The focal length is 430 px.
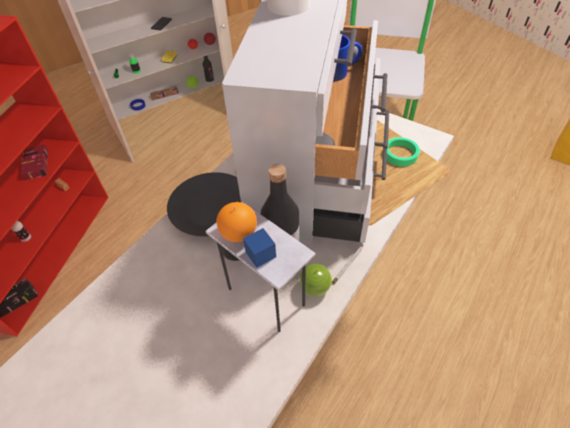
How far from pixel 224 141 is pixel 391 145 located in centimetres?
159.0

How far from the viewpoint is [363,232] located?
3.204 ft

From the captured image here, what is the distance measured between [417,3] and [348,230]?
1.700 m

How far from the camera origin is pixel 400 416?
5.260 feet

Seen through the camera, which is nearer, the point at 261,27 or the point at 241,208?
the point at 241,208

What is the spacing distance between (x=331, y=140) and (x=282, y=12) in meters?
0.277

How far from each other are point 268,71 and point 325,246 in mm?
437

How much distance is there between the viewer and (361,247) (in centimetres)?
100.0

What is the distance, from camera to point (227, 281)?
917mm

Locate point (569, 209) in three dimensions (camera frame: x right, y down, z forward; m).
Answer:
(1.466, -0.024, 2.213)

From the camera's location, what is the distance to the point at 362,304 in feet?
6.244

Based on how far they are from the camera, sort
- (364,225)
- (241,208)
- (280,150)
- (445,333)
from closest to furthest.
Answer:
(241,208) → (280,150) → (364,225) → (445,333)

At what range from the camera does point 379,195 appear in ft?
3.646

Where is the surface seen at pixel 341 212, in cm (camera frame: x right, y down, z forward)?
(14.0, -0.3, 106.3)

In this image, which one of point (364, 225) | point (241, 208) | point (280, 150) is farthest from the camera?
point (364, 225)

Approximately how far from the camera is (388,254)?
2069 mm

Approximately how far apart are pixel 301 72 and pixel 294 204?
0.793ft

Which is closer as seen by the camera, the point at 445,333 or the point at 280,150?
the point at 280,150

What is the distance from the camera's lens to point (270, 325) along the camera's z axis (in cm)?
89.0

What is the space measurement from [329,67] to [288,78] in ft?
0.288

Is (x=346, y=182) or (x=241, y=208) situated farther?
(x=346, y=182)

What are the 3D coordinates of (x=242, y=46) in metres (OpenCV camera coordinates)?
(-0.079, -0.314, 0.805)

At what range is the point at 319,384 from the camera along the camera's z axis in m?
1.687
